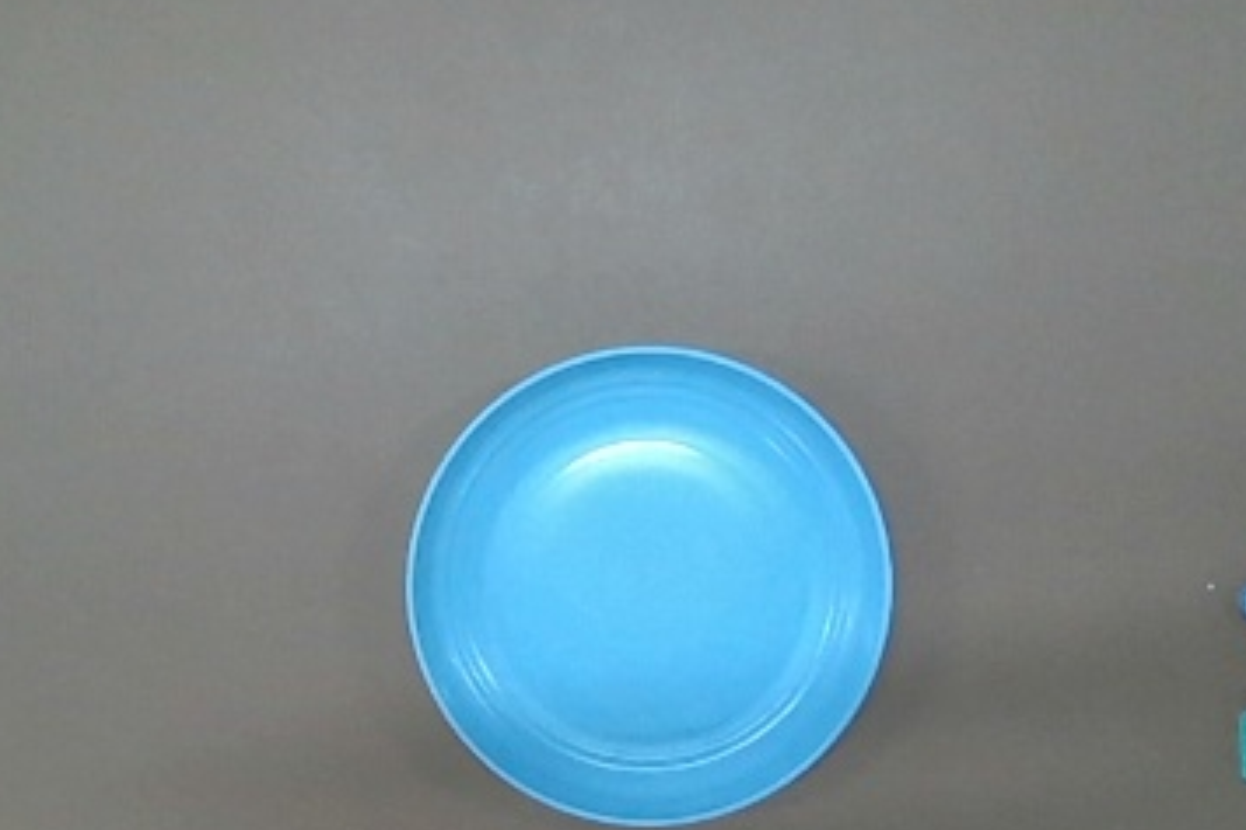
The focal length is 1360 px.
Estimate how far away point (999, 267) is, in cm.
56.0
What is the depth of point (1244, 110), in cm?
54.9
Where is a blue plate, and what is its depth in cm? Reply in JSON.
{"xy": [649, 544], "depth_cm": 57.0}
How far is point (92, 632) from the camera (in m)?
0.59
